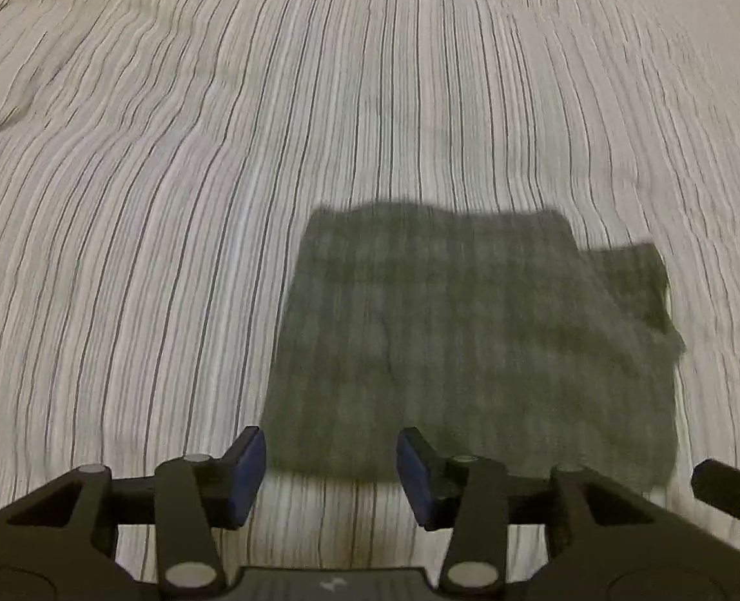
Need depth of the spot at pixel (137, 238) from the camera. No need to be exact.
26 cm.
What's the camera's distance to the spot at pixel (485, 35)? No need to be exact.
38 cm.
The spot at pixel (333, 208) or the spot at pixel (97, 407), farther from camera?
The spot at pixel (333, 208).
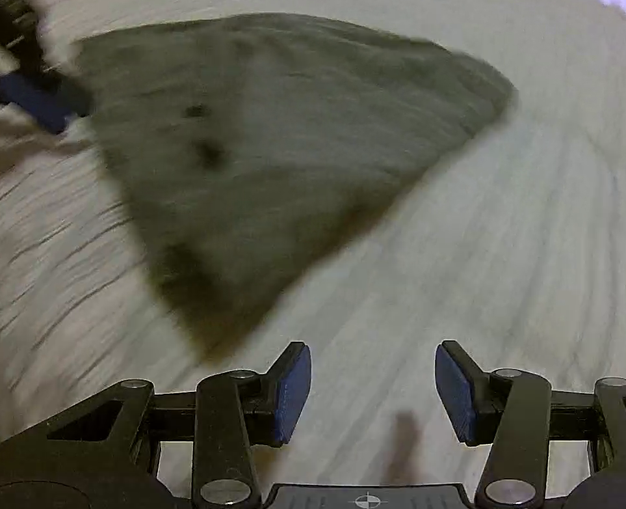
Need depth of the spot at pixel (69, 283) from the camera. No need to be exact.
20 cm.
What's the camera's distance to the spot at pixel (380, 217)? No need to be exact.
27 cm.
The spot at pixel (280, 61) or the spot at pixel (239, 135), farther from camera?
The spot at pixel (280, 61).
